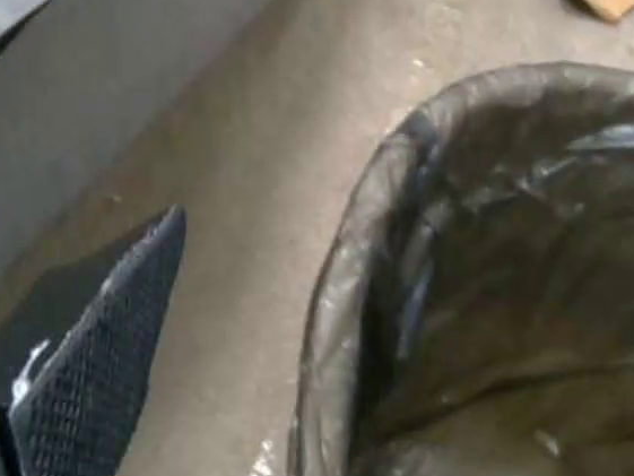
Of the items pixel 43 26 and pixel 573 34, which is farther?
pixel 573 34

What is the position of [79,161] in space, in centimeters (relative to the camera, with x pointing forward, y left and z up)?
(40.6, 17.2, 4.2)

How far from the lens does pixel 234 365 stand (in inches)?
15.50

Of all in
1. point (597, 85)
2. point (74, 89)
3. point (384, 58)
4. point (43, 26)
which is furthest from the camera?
point (384, 58)

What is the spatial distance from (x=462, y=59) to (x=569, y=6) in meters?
0.19

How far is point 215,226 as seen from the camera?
443 millimetres

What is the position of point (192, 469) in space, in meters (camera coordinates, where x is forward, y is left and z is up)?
(0.357, 0.079, -0.110)

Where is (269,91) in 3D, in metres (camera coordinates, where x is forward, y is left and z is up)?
(0.516, 0.044, 0.104)

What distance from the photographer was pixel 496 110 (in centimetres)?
19.6

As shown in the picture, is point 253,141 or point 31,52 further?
point 253,141

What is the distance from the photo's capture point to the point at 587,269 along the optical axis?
250mm

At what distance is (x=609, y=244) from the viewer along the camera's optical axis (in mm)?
237

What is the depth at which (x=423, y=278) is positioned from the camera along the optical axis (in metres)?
0.23

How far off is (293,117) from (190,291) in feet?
0.54

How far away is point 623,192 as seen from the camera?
21.8 centimetres

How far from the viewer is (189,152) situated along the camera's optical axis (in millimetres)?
472

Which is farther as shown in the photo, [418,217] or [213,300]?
[213,300]

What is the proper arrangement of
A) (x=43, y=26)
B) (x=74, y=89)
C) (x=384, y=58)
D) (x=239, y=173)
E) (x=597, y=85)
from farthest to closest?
(x=384, y=58) → (x=239, y=173) → (x=74, y=89) → (x=43, y=26) → (x=597, y=85)

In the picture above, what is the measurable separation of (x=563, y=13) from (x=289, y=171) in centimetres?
40.0

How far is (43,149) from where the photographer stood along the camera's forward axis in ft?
1.19

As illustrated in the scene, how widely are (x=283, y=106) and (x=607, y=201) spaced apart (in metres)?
0.34

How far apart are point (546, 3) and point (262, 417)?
0.52m

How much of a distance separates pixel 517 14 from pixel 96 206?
1.599 ft
